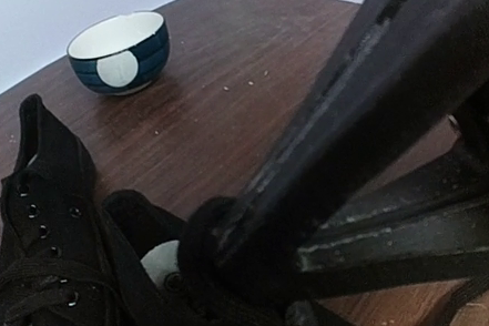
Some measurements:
Which side edge of the frame is the bowl located at x=118, y=55 farthest from: right or left?
A: right
B: left
A
The shoe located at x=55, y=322 should sit in the middle of the final image. Trimming is not allowed, only adding canvas: which side, right or left?
A: left
B: right
A
